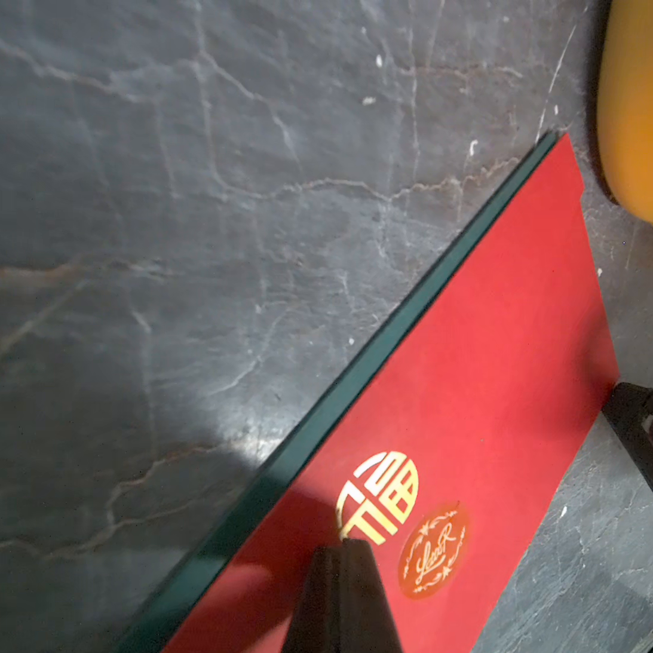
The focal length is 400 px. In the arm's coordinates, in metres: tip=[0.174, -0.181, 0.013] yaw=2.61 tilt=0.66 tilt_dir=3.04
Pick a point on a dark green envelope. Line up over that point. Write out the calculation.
Dark green envelope: at (399, 330)
Where the gripper would land: (330, 559)
Error right in the image ≈ 0.020 m
Error up in the image ≈ 0.051 m
Image right, in the arm's axes = (cos(yaw), sin(yaw)) = (cos(2.61), sin(2.61)) = (-0.862, 0.507)
Image up, in the arm's axes = (-sin(yaw), cos(yaw)) = (-0.507, -0.862)
Move = error right · image right + error up · image up = 0.020 · (-0.862, 0.507) + 0.051 · (-0.507, -0.862) = (-0.043, -0.034) m
Goal = tip + move = (0.174, -0.181) + (-0.043, -0.034) = (0.131, -0.215) m
Distance to move = √((-0.043)² + (-0.034)²) = 0.055 m
Lined up to begin with (within 0.02 m)? 0.055 ≥ 0.02, so no
